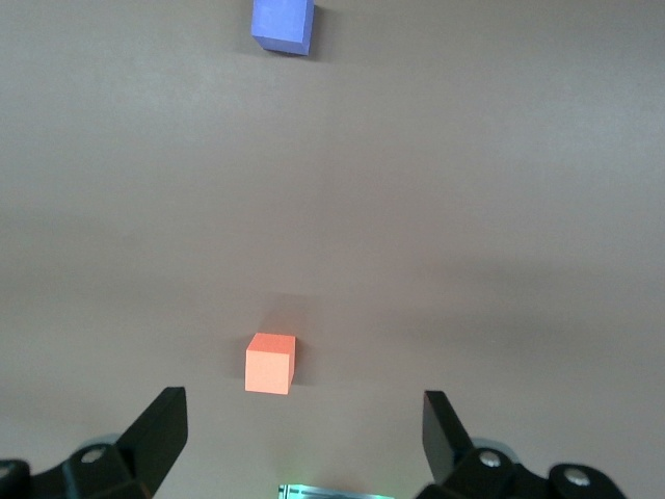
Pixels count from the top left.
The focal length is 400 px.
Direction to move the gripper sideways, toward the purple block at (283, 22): left.
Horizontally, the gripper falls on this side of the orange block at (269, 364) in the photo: right
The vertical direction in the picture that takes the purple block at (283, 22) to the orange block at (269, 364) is down.
